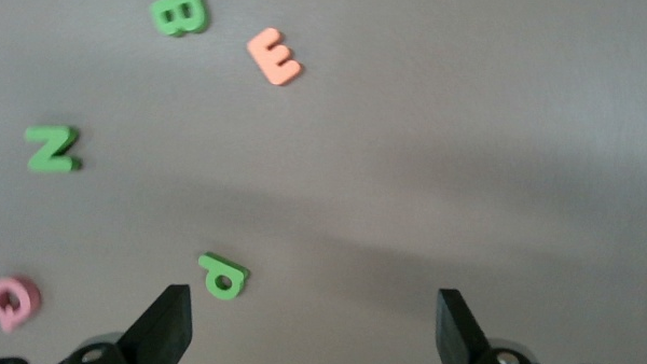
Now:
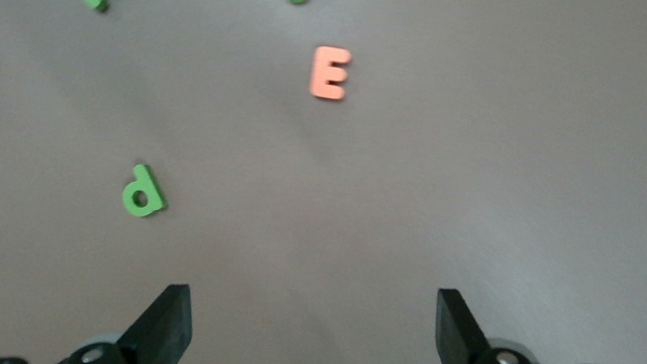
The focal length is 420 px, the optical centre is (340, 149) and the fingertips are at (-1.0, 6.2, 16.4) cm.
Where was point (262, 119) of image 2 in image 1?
[257, 139]
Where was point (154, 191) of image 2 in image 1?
[229, 267]
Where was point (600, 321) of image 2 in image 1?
out of view
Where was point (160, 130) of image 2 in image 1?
[193, 217]
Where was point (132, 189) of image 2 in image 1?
[211, 279]
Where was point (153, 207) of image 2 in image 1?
[238, 281]
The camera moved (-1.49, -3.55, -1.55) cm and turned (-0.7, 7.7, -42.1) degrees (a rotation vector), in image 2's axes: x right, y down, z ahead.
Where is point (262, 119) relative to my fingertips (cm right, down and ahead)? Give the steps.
Match in image 1: (257, 139)
Lens distortion: small
Without the rotation = (257, 139) rotated by (0.7, -7.7, 42.1) degrees = (233, 59)
Parallax in y = 59 - 119 = -60 px
Pixels from centre = 59 - 149 = -90 px
Depth = (focal length · move down - pixels from centre · move ahead) / parallax = (420 · (-3.55) - (-90) · (-1.55)) / (-60) = (-1491 - 139.5) / (-60) = -1630.5 / (-60) = 27.2 cm
Right of the camera = (x - centre x) · depth / focal length = (262 - 340) · 27.2 / 420 = -5.1 cm
Down from the camera = (y - centre y) · depth / focal length = (119 - 149) · 27.2 / 420 = -1.9 cm
From the fingertips = (right, down, depth) - fingertips = (-5.1, -1.9, 27.2) - (-1.0, 6.2, 16.4) = (-4.1, -8.1, 10.8) cm
Is that point where the fingertips would close? no
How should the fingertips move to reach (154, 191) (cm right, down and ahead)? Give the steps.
Match in image 1: (229, 267)
Lens distortion: small
Without the rotation = (229, 267) rotated by (0.7, -7.7, 42.1) degrees = (118, 137)
Parallax in y = 137 - 191 = -54 px
Pixels from centre = 137 - 149 = -12 px
Depth = (focal length · move down - pixels from centre · move ahead) / parallax = (420 · (-3.55) - (-12) · (-1.55)) / (-54) = (-1491 - 18.6) / (-54) = -1509.6 / (-54) = 28.0 cm
Right of the camera = (x - centre x) · depth / focal length = (154 - 340) · 28.0 / 420 = -12.4 cm
Down from the camera = (y - centre y) · depth / focal length = (191 - 149) · 28.0 / 420 = 2.8 cm
From the fingertips = (right, down, depth) - fingertips = (-12.4, 2.8, 28.0) - (-1.0, 6.2, 16.4) = (-11.4, -3.4, 11.6) cm
Is that point where the fingertips would close? no
